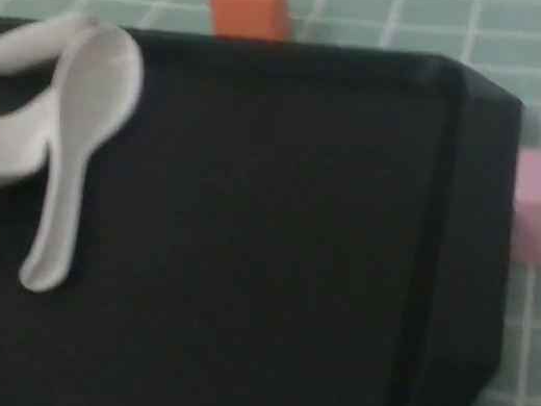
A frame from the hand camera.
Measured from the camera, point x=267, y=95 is 0.49m away.
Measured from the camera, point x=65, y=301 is 0.38m away.
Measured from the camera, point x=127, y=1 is 0.59m away.
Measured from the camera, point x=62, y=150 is 0.44m away.
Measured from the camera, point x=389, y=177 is 0.43m away.
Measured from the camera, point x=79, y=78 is 0.47m away.
